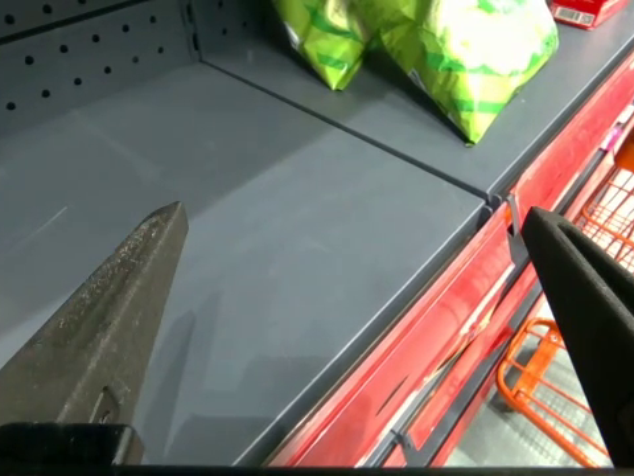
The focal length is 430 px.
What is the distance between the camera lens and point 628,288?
3.53 inches

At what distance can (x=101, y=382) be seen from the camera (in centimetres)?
7.5

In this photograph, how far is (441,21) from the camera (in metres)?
0.297

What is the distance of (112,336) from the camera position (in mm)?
80

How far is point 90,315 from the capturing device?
0.082 metres

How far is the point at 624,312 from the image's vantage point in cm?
8.5

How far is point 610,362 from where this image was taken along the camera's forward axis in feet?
0.278

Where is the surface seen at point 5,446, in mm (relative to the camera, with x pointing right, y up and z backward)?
(-44, -29, -60)

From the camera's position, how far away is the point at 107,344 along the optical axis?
0.078m

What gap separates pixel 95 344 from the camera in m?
0.076
